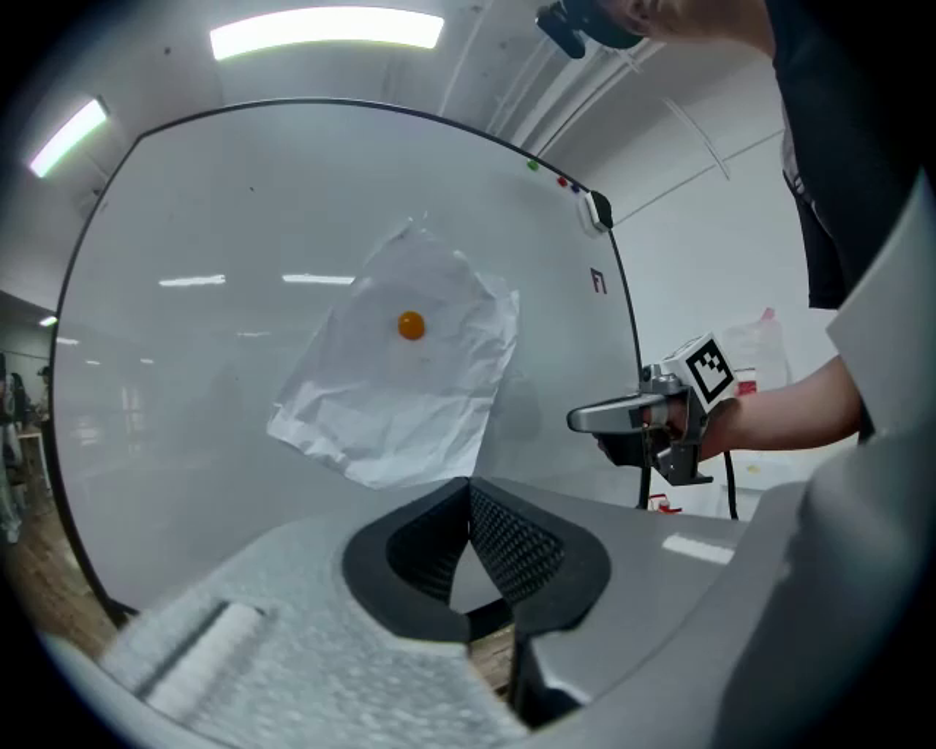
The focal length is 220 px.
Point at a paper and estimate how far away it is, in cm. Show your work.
Location: (401, 373)
Opposite edges: (327, 320), (489, 417)
Size in pixels = √((489 − 327)² + (417 − 320)²) = 189 px
Actual size ≈ 21.3 cm
Distance = focal length × actual size / size in pixels = 220 × 21.3 / 189 = 24.8 cm
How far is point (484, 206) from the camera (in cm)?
32.2
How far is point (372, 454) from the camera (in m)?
0.199
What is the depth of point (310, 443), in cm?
17.5
